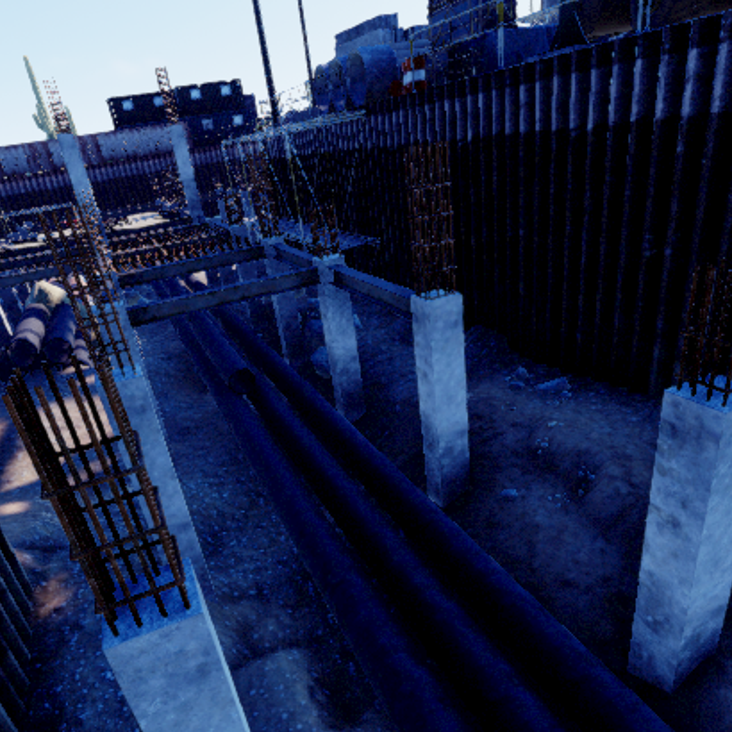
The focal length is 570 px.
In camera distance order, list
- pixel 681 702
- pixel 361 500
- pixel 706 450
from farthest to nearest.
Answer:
pixel 361 500 > pixel 681 702 > pixel 706 450

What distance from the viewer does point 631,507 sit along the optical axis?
8.46 meters

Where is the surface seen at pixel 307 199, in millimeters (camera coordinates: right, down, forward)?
(-2683, -7326, 27231)

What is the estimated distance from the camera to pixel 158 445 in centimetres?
802

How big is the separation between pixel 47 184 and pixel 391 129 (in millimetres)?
41624

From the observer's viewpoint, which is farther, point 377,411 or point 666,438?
point 377,411

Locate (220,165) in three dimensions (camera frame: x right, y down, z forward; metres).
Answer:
(-13.24, -17.62, 54.38)

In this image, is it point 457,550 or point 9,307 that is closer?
point 457,550

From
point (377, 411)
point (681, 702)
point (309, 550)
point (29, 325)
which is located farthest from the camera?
point (29, 325)

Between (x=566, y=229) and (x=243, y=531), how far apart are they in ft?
30.8

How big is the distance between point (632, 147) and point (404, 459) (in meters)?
7.22

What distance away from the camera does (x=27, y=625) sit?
333 inches

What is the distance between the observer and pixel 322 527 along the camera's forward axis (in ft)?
28.2

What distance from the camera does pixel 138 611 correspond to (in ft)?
11.1

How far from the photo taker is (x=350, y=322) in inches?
562

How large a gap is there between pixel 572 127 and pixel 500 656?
989cm

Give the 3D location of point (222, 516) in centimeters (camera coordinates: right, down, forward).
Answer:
(-329, 349, 1260)

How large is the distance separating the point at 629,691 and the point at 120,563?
8564mm

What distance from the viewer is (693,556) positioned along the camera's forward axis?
540 cm

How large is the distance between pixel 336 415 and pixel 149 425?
509 cm

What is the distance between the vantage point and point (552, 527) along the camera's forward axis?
8.96 meters

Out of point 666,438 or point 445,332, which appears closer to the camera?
point 666,438

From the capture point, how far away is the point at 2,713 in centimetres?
657
